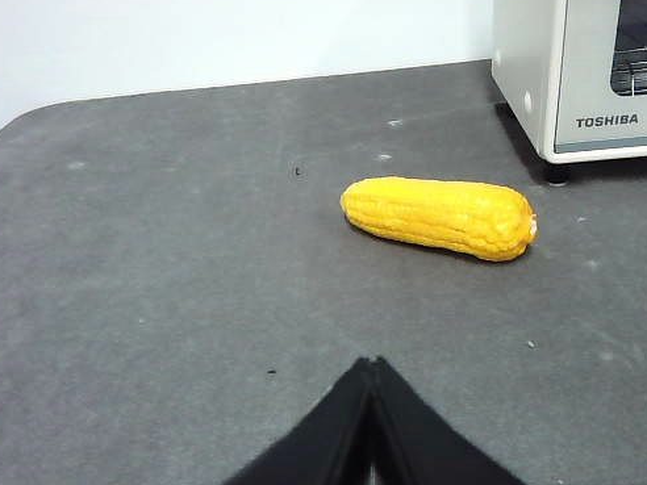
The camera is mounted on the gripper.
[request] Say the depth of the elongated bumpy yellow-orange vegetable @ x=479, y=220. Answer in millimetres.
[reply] around 348 mm
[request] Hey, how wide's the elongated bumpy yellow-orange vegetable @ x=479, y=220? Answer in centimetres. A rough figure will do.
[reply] around 4 cm
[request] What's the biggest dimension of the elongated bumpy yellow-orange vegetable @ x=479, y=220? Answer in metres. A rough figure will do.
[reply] around 0.13 m
